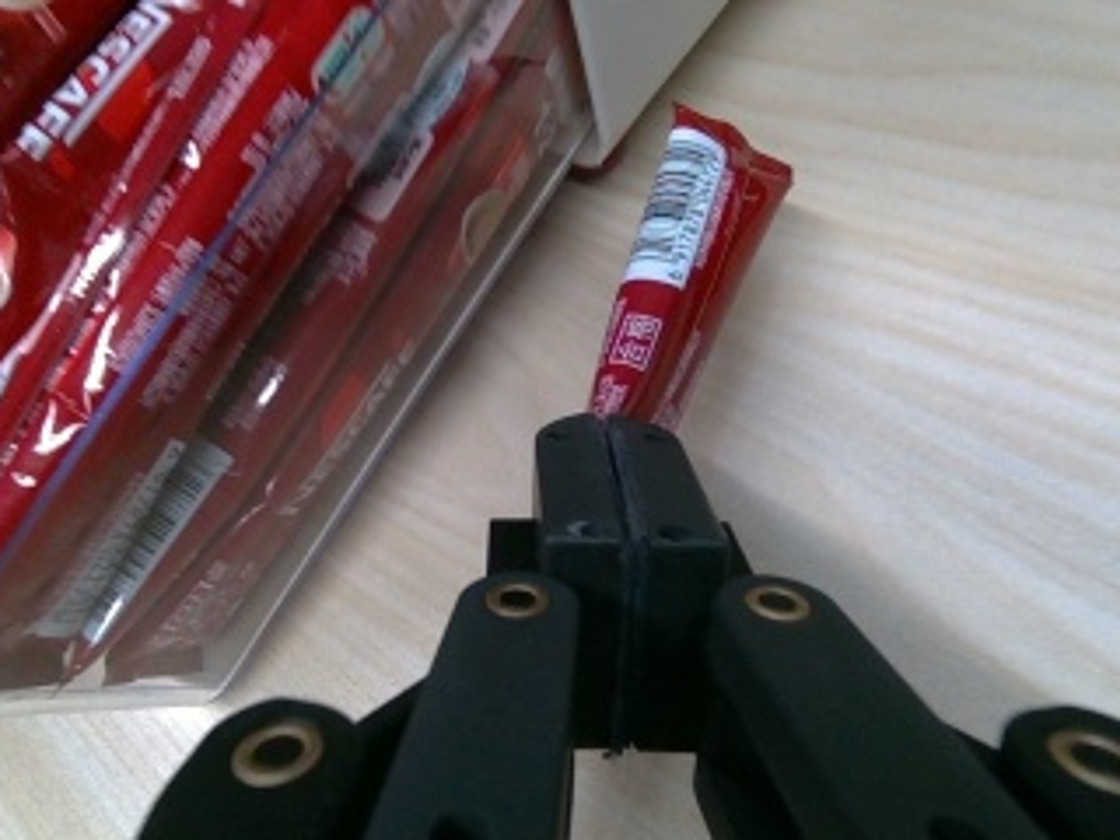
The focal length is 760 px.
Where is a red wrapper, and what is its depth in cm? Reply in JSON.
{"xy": [201, 600], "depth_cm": 12.6}
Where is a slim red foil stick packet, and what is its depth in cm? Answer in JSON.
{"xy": [722, 183], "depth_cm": 11.2}
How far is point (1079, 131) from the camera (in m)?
0.152
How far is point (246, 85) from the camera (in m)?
0.109
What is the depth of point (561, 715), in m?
0.057
